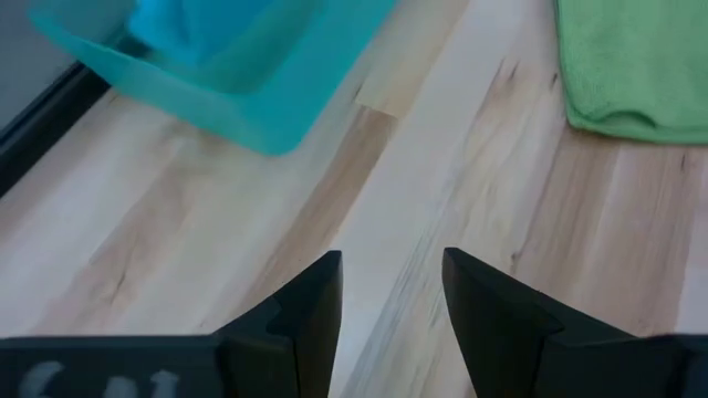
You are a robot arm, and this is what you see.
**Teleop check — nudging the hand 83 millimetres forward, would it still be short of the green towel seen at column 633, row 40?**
Yep.

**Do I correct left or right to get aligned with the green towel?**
Measured against the claw, the green towel lies right.

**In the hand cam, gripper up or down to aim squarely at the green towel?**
In this camera frame, the fingers aim at the green towel once they move up.

